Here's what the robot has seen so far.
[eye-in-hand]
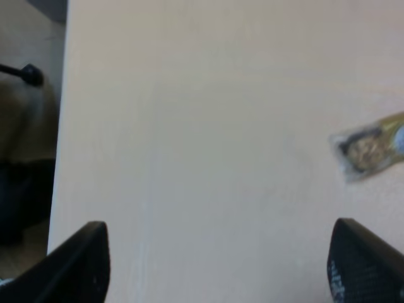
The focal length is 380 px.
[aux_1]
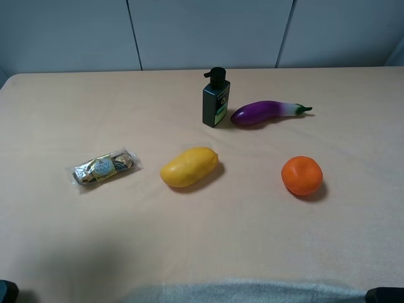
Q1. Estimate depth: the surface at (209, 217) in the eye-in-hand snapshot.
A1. 37.8cm

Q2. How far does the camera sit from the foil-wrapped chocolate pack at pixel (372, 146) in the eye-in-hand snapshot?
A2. 34.3cm

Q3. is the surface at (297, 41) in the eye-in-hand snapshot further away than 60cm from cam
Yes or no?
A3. no

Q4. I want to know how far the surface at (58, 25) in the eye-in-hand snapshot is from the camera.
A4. 154.2cm

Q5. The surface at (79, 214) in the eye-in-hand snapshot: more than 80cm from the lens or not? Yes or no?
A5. no

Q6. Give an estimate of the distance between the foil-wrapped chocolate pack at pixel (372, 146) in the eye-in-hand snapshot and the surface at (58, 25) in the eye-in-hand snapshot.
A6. 148.0cm

